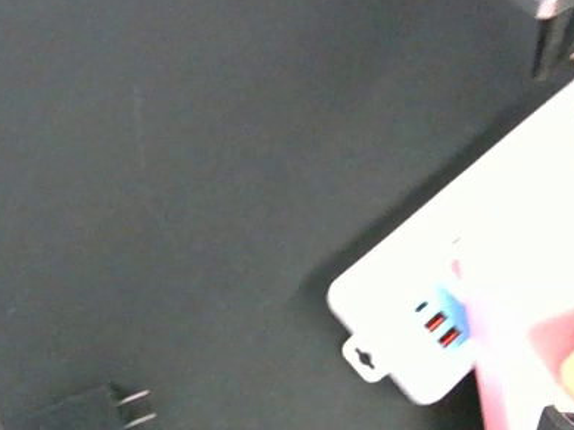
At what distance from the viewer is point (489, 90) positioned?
0.38 meters

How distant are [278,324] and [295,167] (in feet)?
0.33

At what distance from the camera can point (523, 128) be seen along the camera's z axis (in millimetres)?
334

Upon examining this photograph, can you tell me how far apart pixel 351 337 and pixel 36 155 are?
0.23 meters

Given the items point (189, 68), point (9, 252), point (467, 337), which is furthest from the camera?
point (189, 68)

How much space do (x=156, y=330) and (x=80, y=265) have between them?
64mm

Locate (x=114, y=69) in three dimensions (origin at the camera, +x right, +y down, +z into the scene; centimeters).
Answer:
(-11.9, -9.9, 39.7)

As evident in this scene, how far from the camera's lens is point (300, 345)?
321 millimetres

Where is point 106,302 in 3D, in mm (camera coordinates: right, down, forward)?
(-106, 52, 333)

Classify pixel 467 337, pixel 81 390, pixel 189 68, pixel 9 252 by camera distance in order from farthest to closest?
pixel 189 68 > pixel 9 252 > pixel 81 390 > pixel 467 337

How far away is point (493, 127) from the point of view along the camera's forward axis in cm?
37.0

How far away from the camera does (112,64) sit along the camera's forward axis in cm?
40.0

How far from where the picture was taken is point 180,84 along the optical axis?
391 mm

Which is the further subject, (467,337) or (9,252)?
(9,252)

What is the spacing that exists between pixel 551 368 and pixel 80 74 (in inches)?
13.37

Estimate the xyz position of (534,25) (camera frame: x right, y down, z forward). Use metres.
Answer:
(0.167, -0.127, 0.400)

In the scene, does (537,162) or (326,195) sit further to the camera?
(326,195)

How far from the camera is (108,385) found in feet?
0.97

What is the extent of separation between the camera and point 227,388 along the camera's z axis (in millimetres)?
313

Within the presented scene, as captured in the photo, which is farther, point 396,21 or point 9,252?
point 396,21

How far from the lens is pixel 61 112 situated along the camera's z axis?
386mm

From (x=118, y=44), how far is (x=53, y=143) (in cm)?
8.5

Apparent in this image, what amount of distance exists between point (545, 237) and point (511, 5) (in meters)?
0.19
